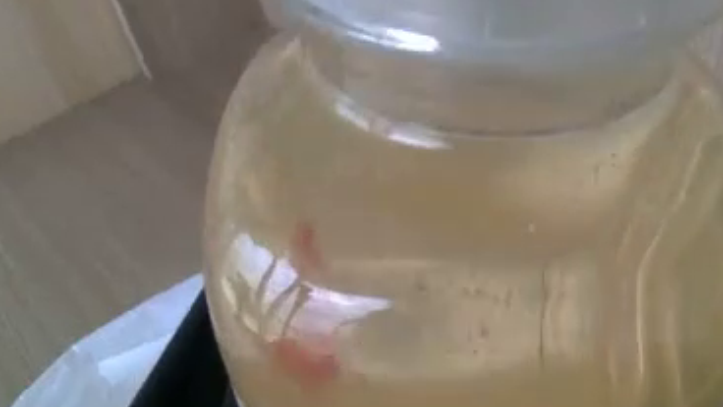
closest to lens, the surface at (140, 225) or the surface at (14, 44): the surface at (140, 225)
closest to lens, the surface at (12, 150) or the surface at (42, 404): the surface at (42, 404)
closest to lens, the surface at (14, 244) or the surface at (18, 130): the surface at (14, 244)
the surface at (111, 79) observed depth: 0.654 meters
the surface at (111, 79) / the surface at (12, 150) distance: 0.114 meters
